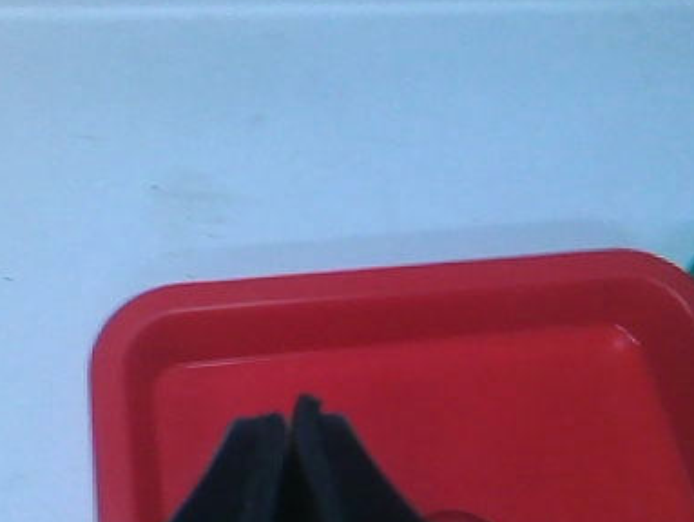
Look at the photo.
Say whether the spot at pixel (x=316, y=287) is located less than 200mm from the camera that shot this.
=> no
What's the range from the camera to the spot at pixel (x=557, y=359)?
=> 401mm
The spot at pixel (x=417, y=305) — depth?
=> 374mm
